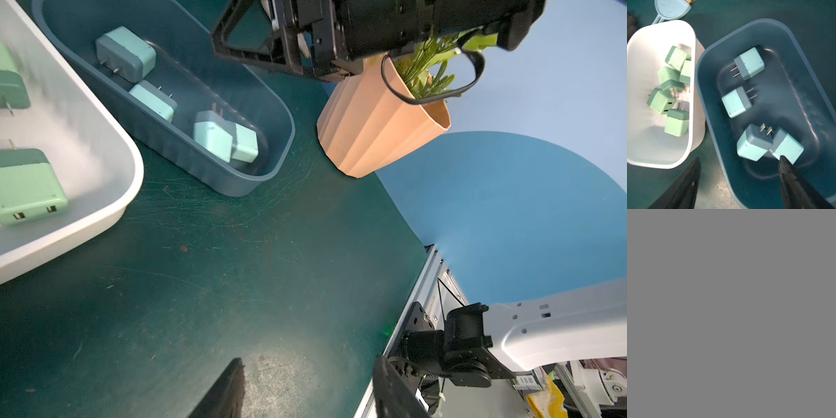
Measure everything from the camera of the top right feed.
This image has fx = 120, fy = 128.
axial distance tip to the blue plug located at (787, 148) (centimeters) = 7.7
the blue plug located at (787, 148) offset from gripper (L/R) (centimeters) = right by 7.6
